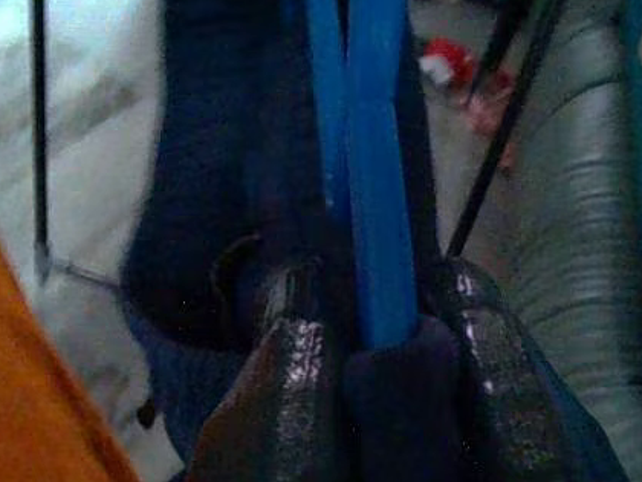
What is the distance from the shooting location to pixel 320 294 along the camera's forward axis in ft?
0.257

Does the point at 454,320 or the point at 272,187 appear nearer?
the point at 454,320

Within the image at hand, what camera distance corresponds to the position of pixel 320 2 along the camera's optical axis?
0.437 ft

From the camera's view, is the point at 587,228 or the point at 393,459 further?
the point at 587,228

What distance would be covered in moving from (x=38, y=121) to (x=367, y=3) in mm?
849

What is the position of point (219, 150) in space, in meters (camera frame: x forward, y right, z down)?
(0.166, -0.027, -0.024)

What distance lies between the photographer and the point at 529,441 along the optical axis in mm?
60

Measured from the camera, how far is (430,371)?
6.5cm

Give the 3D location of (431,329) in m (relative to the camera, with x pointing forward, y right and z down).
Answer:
(0.071, 0.013, 0.010)

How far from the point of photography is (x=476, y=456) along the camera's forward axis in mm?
62

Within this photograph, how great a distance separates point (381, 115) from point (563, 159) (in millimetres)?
607

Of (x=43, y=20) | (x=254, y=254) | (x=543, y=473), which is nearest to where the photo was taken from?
(x=543, y=473)

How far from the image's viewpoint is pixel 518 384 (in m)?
0.066

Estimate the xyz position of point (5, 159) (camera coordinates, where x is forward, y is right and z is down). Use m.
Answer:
(0.990, -0.502, -0.128)

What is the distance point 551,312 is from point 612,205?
10.6 centimetres

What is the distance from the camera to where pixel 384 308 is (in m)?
0.073

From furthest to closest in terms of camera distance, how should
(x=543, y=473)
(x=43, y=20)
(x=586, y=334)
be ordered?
(x=43, y=20)
(x=586, y=334)
(x=543, y=473)

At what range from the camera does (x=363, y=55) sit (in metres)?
0.081

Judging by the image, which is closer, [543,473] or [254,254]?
[543,473]

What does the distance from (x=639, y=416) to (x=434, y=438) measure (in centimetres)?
39.5

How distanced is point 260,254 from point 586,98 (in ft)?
2.096

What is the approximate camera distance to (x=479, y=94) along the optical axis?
3.843 ft
